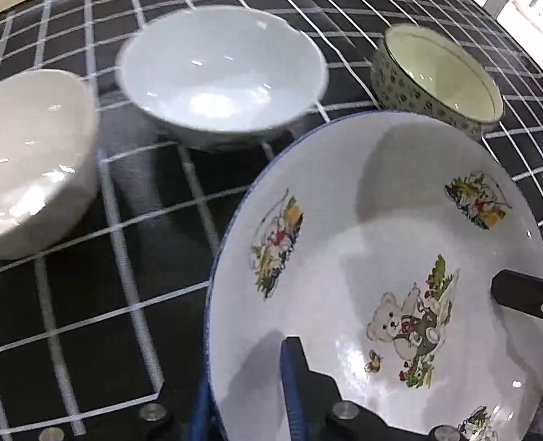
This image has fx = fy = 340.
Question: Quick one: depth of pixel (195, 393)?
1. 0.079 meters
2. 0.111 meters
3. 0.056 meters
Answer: 1

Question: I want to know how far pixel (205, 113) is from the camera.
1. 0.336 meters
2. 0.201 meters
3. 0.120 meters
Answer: 2

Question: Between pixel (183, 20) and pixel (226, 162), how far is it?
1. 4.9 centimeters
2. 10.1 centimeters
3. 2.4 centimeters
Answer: 2

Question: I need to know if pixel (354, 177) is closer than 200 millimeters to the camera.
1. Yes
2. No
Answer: 1

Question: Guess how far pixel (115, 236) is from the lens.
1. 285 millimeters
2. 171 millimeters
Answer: 2

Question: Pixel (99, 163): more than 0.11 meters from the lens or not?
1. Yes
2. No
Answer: 1

